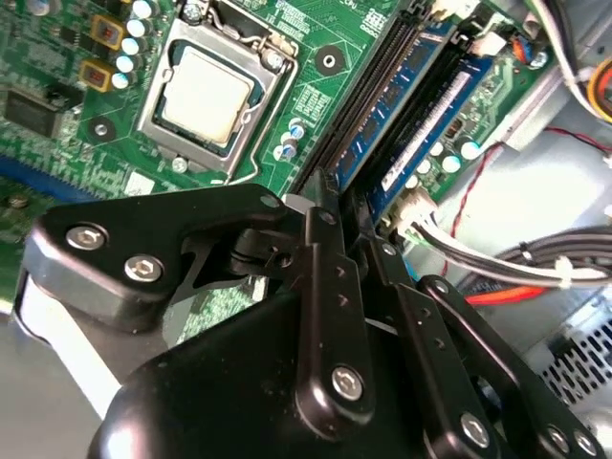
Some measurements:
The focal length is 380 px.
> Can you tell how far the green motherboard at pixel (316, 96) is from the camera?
16.2 centimetres
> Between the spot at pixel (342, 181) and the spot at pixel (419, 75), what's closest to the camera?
the spot at pixel (419, 75)
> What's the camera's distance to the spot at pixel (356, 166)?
14.7 centimetres
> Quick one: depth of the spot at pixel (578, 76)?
14.5 centimetres
